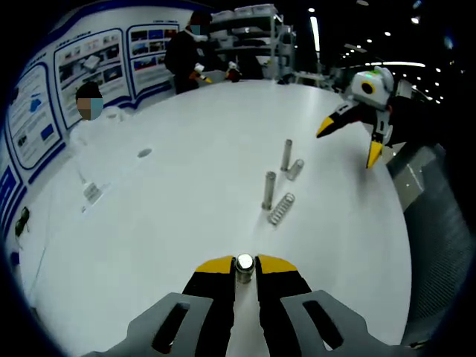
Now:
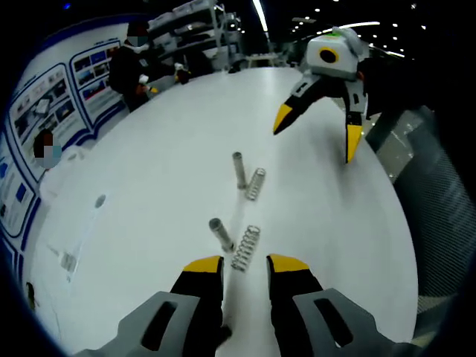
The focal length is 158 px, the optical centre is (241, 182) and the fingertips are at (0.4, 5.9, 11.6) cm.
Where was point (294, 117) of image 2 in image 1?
[333, 128]
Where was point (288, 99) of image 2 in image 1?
[332, 114]
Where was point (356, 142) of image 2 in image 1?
[376, 155]
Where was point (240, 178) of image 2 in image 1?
[284, 162]
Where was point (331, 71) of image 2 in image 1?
[367, 100]
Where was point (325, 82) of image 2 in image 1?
[361, 108]
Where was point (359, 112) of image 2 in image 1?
[382, 134]
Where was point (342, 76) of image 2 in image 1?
[375, 106]
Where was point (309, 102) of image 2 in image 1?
[346, 121]
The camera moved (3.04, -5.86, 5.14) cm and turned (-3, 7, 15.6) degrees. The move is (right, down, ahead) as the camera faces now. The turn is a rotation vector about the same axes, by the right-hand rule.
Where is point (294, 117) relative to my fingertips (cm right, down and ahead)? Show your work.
In image 1: (333, 128)
Lens distortion: too large to triangulate
Estimated depth ≈ 21.3 cm
Right of the camera ≈ 7.9 cm
Down from the camera ≈ -9.8 cm
Offset = (right, down, depth) − fingertips = (7.9, -9.8, 21.3) − (0.4, 5.9, 11.6) = (7.5, -15.7, 9.7) cm
Between the fingers? no
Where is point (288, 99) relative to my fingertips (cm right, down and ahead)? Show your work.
In image 1: (332, 114)
Lens distortion: too large to triangulate
Estimated depth ≈ 20.9 cm
Right of the camera ≈ 7.2 cm
Down from the camera ≈ -12.7 cm
Offset = (right, down, depth) − fingertips = (7.2, -12.7, 20.9) − (0.4, 5.9, 11.6) = (6.8, -18.6, 9.3) cm
Between the fingers? no
